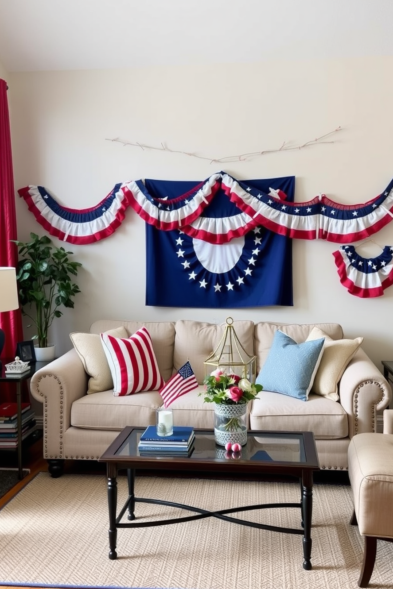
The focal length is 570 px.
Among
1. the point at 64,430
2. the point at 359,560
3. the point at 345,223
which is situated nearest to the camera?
the point at 359,560

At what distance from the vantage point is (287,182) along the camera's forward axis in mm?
4166

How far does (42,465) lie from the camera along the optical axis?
12.2ft

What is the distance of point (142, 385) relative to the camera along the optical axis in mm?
3669

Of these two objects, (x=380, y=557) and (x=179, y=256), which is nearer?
(x=380, y=557)

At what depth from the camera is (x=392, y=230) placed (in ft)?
13.5

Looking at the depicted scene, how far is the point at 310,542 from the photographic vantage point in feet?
8.28

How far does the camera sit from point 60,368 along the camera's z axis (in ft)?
11.6

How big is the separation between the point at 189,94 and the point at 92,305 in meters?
1.75

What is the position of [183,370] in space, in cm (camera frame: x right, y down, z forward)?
(-9, 51, 384)

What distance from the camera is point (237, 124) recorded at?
420 cm

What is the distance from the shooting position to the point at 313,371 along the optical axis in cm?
352

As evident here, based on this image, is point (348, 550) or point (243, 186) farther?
point (243, 186)

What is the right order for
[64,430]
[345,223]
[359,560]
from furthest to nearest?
[345,223] > [64,430] > [359,560]

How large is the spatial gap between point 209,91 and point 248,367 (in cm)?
204

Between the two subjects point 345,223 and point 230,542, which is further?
point 345,223

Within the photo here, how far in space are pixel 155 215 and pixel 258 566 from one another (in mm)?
2541

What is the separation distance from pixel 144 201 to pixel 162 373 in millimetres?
1270

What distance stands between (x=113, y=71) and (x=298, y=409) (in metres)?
2.80

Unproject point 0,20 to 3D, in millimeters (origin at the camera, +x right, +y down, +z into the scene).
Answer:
(-1364, -1906, 3968)

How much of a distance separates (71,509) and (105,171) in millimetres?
2444

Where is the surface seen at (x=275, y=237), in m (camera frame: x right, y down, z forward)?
(0.58, -0.41, 4.19)

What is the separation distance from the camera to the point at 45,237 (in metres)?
4.25
